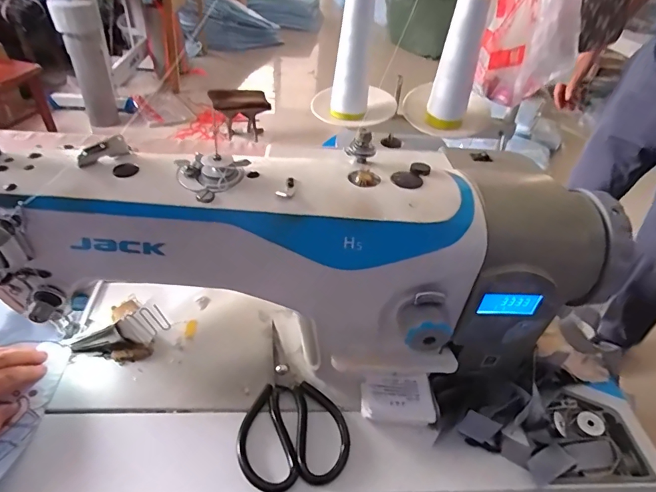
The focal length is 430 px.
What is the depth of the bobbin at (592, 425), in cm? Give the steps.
Opposite edges: (576, 423), (604, 423)
Real size ~ 3.0 cm
Apparent size = 604 - 576 = 28 px
Distance = focal length * real size / apparent size = 430 * 3.0 / 28 = 46.1 cm
